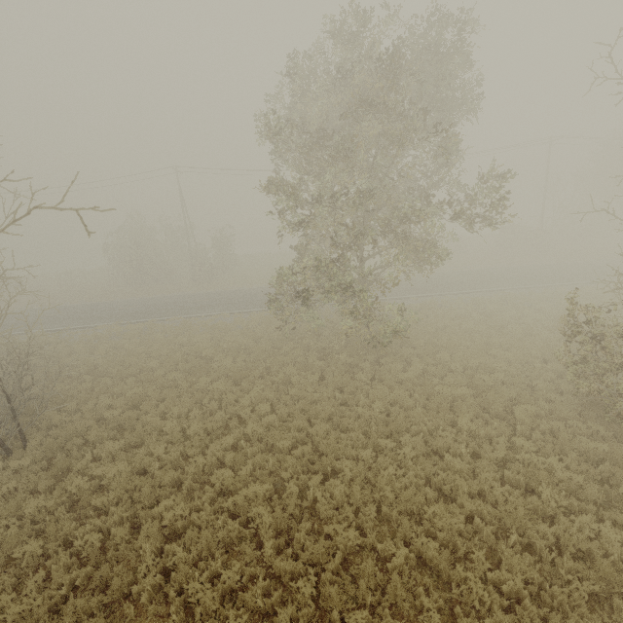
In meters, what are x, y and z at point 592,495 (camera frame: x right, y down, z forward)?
(6.77, 4.45, 7.51)

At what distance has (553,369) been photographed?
12.7 m

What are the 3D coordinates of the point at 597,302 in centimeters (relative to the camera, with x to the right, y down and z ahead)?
(1751, -57, 1909)

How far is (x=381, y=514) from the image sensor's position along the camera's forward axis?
7.64 m

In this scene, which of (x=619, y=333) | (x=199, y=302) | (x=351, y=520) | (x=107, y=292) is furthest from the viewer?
(x=107, y=292)

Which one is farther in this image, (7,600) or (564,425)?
(564,425)

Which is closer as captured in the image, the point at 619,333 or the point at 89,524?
the point at 89,524

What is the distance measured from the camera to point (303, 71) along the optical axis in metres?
13.1

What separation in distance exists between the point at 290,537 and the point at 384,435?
4.21 metres

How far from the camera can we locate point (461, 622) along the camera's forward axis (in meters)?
5.33

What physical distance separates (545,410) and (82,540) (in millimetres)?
13897

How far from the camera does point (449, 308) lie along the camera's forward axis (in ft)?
65.0

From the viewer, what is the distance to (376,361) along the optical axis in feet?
48.9

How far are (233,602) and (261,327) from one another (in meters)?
14.2

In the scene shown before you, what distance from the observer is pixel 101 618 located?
214 inches

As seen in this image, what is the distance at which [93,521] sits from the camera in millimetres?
7719

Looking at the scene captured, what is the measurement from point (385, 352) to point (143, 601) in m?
11.2

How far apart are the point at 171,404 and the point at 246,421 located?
3262 mm

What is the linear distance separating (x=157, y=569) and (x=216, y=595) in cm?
166

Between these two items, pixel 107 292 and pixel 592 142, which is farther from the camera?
pixel 592 142

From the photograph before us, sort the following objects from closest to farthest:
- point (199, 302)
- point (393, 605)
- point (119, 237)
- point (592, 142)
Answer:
point (393, 605) → point (199, 302) → point (119, 237) → point (592, 142)

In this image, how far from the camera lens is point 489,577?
6.01 meters
